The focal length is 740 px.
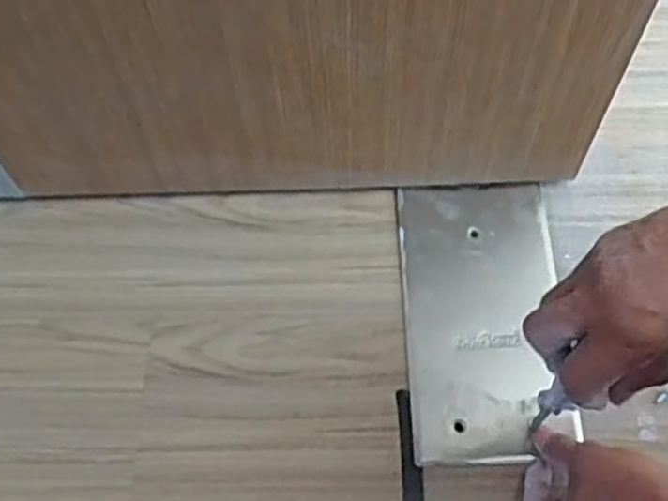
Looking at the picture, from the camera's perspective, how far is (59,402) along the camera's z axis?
58.6 centimetres

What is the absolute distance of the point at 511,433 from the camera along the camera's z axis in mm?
562

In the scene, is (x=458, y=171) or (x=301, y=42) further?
(x=458, y=171)

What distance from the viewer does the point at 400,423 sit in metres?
0.571

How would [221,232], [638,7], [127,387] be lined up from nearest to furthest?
[638,7], [127,387], [221,232]

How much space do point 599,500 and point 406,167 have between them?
0.979ft

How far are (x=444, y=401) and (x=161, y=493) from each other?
0.223m

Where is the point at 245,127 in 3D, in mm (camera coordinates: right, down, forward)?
(-68, -95, 576)

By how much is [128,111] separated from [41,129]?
0.073m

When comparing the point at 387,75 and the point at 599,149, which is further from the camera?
the point at 599,149

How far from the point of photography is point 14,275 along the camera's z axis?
0.641 meters

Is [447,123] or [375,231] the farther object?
[375,231]

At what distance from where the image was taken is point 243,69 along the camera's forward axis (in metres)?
0.521

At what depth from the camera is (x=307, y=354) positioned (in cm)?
60.1

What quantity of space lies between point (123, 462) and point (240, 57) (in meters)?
0.311

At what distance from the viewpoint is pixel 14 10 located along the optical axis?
473 mm

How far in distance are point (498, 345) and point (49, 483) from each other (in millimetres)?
360

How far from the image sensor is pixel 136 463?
1.848 feet

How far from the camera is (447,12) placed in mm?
478

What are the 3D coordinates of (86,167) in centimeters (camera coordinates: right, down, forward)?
(-20.4, -6.9, 61.9)

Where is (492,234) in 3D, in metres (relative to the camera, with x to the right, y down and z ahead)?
(0.136, -0.014, 0.639)

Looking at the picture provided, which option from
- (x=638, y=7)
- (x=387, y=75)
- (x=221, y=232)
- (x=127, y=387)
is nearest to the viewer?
(x=638, y=7)

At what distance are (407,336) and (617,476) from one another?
7.70 inches
